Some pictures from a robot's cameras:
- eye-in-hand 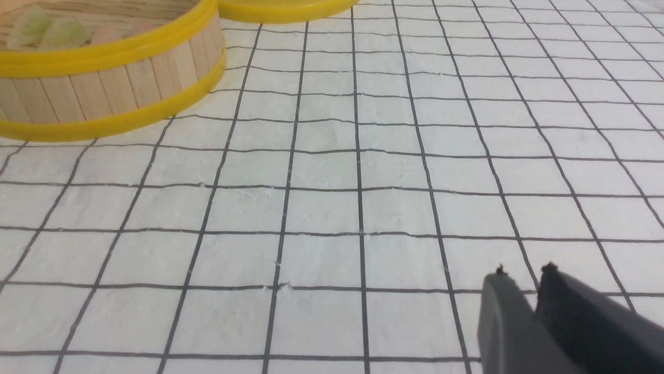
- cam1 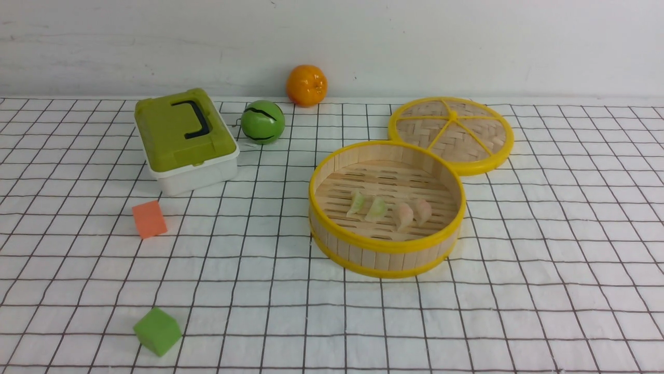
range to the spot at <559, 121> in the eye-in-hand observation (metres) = 0.390
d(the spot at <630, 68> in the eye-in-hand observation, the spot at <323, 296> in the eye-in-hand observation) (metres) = 0.398
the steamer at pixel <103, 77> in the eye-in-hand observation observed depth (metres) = 0.333
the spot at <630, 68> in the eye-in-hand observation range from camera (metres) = 0.460
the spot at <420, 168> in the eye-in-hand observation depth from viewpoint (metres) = 0.342
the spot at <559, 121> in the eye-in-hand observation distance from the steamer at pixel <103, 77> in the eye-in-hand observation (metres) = 0.352
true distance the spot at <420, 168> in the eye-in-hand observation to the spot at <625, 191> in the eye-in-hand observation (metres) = 0.142
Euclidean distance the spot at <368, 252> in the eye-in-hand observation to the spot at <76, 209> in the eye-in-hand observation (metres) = 0.188
